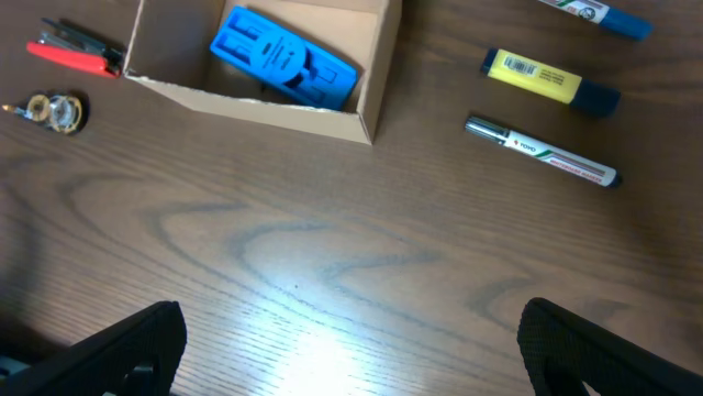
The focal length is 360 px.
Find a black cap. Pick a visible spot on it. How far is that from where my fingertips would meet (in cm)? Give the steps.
Where the fingertips would meet: at (347, 327), depth ~ 9.5 cm
Black cap: at (597, 98), depth ~ 30.1 cm
Ahead = object depth - fingertip depth = 30.1 - 9.5 = 20.6 cm
Right of the fingertips ~ 21.2 cm
Down from the fingertips ~ -11.8 cm
Total distance = sqrt(ahead**2 + right**2 + down**2) = sqrt(20.6**2 + 21.2**2 + (-11.8)**2) = 31.8 cm
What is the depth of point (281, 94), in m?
0.356
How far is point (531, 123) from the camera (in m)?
0.324
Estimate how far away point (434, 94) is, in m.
0.338
